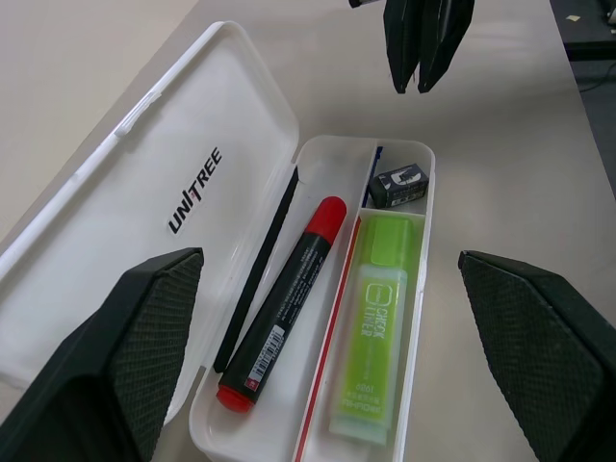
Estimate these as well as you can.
**Question:** Relative to the camera, is the surface at (414, 201) farther off than the surface at (537, 45)? Answer yes or no.
**Answer:** No

**Question:** which one is more distant the surface at (218, 319) or the surface at (90, 161)
**Answer:** surface at (218, 319)

**Question:** is the surface at (306, 435) further away than 240 millimetres from cam
Answer yes or no.
**Answer:** No

**Question:** Any idea how far the surface at (218, 319) is from the surface at (90, 161) in mm?
**Answer:** 108

**Question:** Give the depth of the surface at (222, 86) relative to the camera. Measure in mm.
**Answer:** 222

**Question:** Taking depth into account, what's the distance between the surface at (537, 45) and the surface at (306, 435) in mm?
**Answer:** 365

**Question:** Distance of the surface at (382, 442) from the lens in mm?
**Answer:** 164

